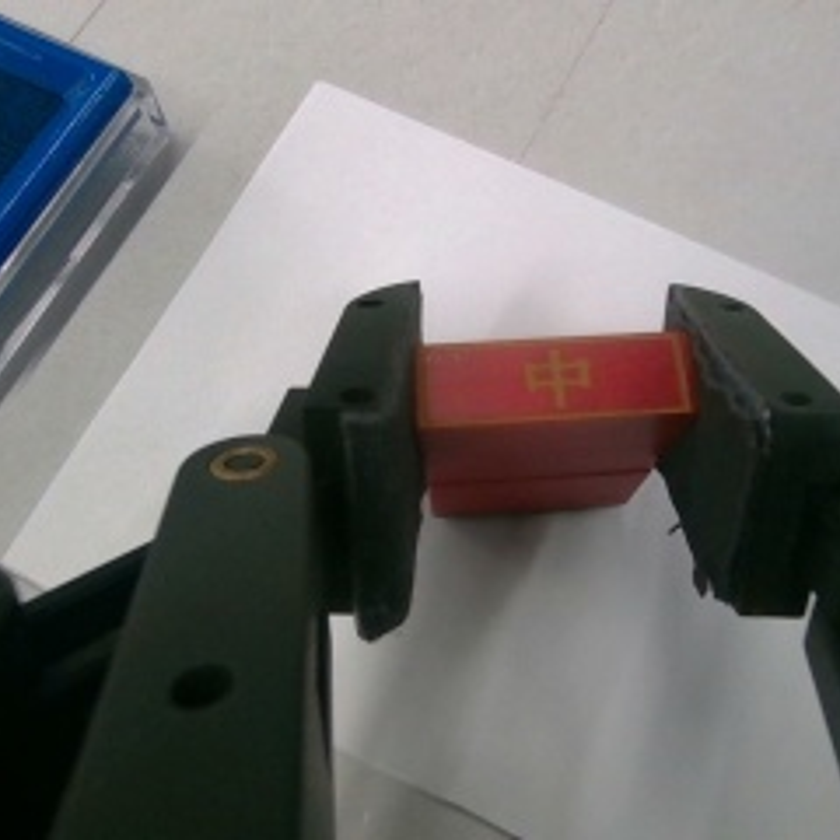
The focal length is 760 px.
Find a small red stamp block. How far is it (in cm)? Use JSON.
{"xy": [554, 414], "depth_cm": 9.6}
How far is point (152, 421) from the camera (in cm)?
12.8
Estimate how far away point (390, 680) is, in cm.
11.8
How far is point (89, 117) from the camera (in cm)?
12.7
